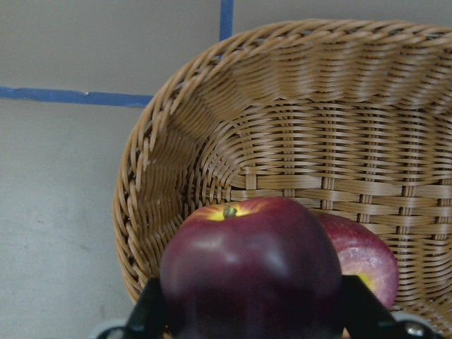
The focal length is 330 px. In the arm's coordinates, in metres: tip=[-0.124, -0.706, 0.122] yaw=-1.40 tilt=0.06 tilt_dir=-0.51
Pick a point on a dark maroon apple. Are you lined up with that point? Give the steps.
Dark maroon apple: at (251, 276)
Where the gripper would land: (252, 290)
Offset right in the image: about -0.003 m
Offset up in the image: about 0.019 m
Image right, in the arm's axes = (cos(yaw), sin(yaw)) = (cos(-1.40), sin(-1.40)) = (0.170, -0.985)
Image up, in the arm's axes = (-sin(yaw), cos(yaw)) = (0.985, 0.170)
Move = offset right * image right + offset up * image up = -0.003 * (0.170, -0.985) + 0.019 * (0.985, 0.170) = (0.018, 0.006) m
Target = tip + move = (-0.124, -0.706) + (0.018, 0.006) = (-0.106, -0.700) m
Length of the move = sqrt(0.018^2 + 0.006^2) = 0.019 m
Lined up (within 0.02 m)? 0.019 < 0.02, so yes
